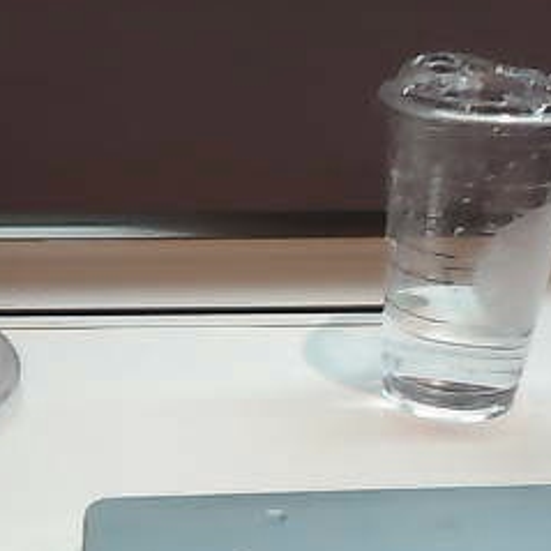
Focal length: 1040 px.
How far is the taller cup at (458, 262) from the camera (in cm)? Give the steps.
Real span ≈ 16.1 cm
Opposite edges: (427, 416), (500, 63)
Span in pixels = sqrt((500 - 427)^2 + (416 - 63)^2) = 360 px
Distance from the camera = focal length * real span / span in pixels = 1040 * 16.1 / 360 = 46.5 cm
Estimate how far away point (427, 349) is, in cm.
48.5
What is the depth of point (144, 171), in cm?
69.6
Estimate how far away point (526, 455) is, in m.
0.47
